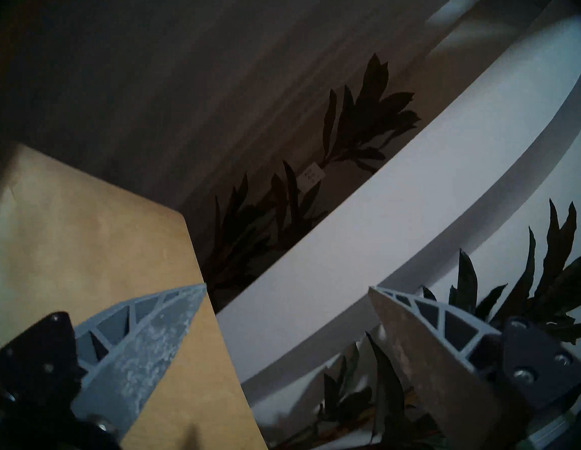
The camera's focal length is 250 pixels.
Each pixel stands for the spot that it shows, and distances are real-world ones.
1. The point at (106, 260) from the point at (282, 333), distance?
about 41.8 centimetres
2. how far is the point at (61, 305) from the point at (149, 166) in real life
about 86.1 centimetres
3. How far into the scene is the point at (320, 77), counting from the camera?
about 103.1 centimetres
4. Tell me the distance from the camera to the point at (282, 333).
about 58.6 centimetres
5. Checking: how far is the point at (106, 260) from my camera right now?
about 32.2 centimetres
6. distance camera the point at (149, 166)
about 95.4 centimetres
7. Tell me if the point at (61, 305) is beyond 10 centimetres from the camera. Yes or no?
yes
